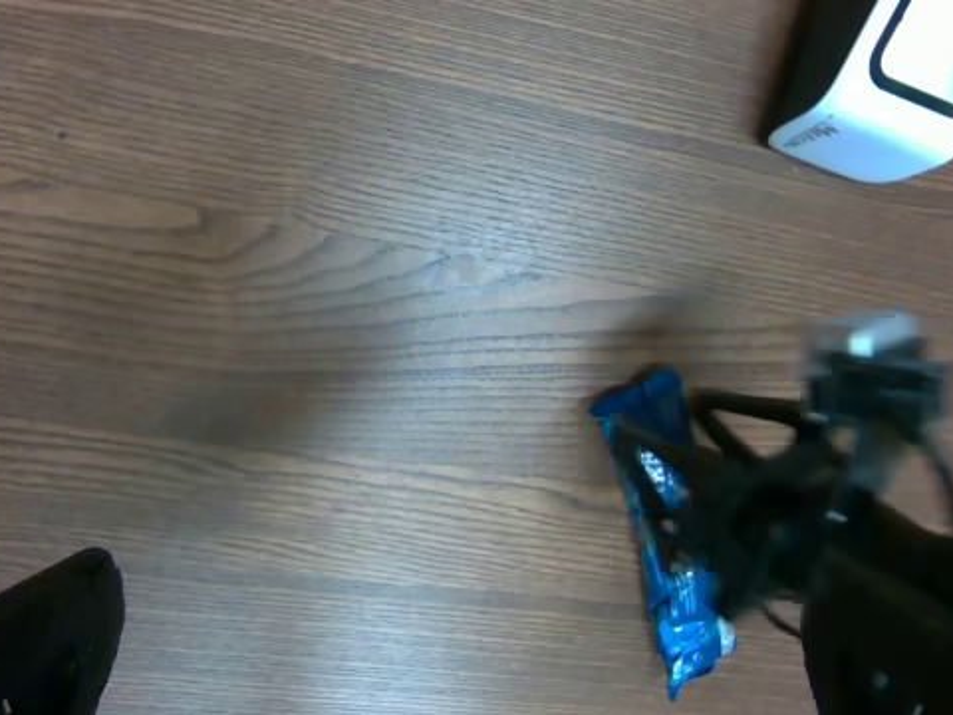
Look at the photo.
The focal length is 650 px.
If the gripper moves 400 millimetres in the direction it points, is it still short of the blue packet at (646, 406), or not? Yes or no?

no

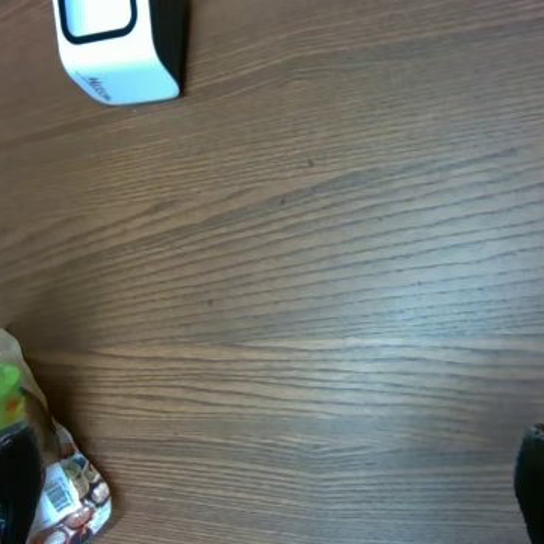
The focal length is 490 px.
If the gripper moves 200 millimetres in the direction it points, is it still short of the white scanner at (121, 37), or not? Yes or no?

yes

